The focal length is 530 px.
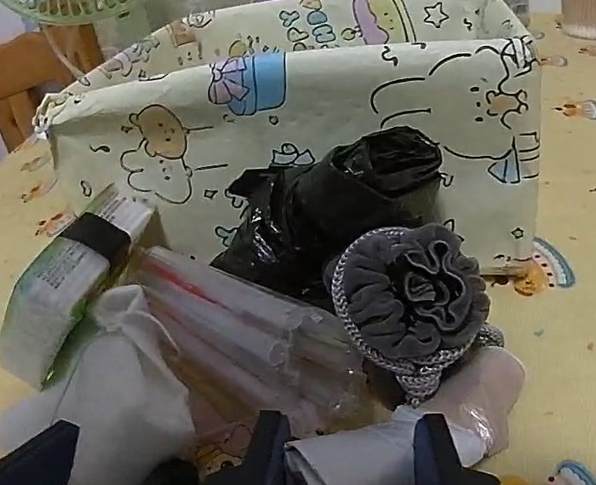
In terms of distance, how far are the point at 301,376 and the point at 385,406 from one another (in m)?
0.03

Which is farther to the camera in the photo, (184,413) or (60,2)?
(60,2)

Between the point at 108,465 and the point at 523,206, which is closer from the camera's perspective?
the point at 108,465

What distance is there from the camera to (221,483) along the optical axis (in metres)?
0.09

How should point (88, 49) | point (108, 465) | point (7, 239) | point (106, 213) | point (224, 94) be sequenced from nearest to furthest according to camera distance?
point (108, 465) → point (224, 94) → point (106, 213) → point (7, 239) → point (88, 49)

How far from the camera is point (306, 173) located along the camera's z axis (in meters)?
0.16

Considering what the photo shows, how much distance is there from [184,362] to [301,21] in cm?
22.2

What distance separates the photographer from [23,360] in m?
0.17

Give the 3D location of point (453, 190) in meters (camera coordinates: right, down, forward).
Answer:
(0.055, -0.019, 0.181)

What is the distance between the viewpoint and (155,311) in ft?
0.54

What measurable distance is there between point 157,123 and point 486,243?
0.13m

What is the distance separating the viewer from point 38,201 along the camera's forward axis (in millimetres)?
374

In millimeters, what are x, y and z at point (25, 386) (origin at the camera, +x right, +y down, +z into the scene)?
(-125, 61, 209)

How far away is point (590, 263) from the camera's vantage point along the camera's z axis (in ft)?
0.65

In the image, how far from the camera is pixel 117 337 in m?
0.15

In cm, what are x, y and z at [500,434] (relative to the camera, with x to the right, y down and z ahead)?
(5.6, 5.3, 13.2)

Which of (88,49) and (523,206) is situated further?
(88,49)

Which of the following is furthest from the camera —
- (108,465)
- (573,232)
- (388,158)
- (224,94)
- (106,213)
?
(573,232)

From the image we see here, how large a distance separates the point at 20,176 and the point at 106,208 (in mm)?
304

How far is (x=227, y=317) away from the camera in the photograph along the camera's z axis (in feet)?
0.47

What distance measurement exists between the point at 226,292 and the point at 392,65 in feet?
0.28

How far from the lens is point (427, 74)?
156 mm
